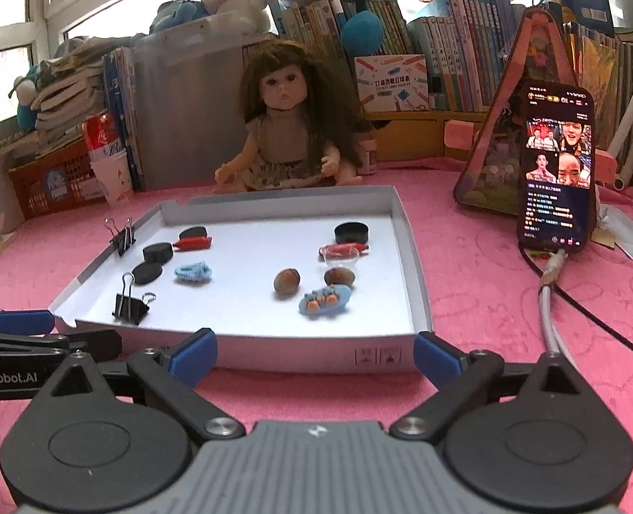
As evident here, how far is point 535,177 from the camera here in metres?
0.260

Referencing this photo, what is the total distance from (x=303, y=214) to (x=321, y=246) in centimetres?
7.3

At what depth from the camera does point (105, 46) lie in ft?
1.417

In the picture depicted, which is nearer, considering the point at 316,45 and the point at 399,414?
the point at 399,414

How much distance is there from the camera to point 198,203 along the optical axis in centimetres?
39.1

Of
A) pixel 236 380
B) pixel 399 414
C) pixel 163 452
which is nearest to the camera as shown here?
pixel 163 452

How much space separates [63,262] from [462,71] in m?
0.687

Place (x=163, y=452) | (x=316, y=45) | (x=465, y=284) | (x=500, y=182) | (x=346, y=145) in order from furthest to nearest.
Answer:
(x=316, y=45) → (x=346, y=145) → (x=500, y=182) → (x=465, y=284) → (x=163, y=452)

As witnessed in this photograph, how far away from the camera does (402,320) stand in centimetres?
22.3

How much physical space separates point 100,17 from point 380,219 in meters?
0.940

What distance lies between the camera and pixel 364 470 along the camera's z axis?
45mm

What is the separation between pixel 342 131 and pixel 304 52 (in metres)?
0.125

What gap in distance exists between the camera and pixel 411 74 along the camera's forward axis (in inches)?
17.79

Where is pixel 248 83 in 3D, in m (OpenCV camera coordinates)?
(-0.097, -0.247, 0.414)

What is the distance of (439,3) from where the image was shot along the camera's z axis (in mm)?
404

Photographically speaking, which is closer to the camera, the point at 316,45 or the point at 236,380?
the point at 236,380

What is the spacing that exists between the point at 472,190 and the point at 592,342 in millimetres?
228

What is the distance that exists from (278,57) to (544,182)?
0.352 m

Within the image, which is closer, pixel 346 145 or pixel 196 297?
pixel 196 297

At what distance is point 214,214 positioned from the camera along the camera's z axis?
15.44 inches

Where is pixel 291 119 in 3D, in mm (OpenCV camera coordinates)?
(-35, -194, 433)

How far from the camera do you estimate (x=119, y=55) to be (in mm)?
444

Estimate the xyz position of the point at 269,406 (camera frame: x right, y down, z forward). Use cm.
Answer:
(-2.8, 8.8, 17.6)
